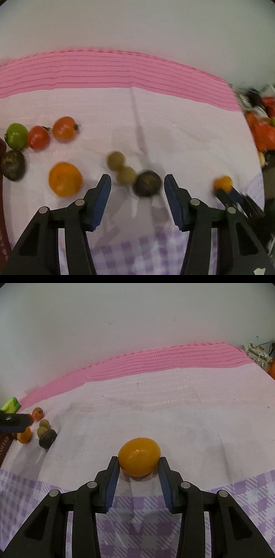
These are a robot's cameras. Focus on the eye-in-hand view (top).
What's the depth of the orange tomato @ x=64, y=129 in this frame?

14.1 cm.

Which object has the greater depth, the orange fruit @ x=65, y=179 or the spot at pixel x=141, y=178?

The spot at pixel x=141, y=178.

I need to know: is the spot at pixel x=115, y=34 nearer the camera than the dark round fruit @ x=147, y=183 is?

No.

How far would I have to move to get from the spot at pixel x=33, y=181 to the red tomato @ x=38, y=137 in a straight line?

5.8 cm.

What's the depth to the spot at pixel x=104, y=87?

21.8 cm.

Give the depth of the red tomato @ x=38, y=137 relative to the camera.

12.7 cm.

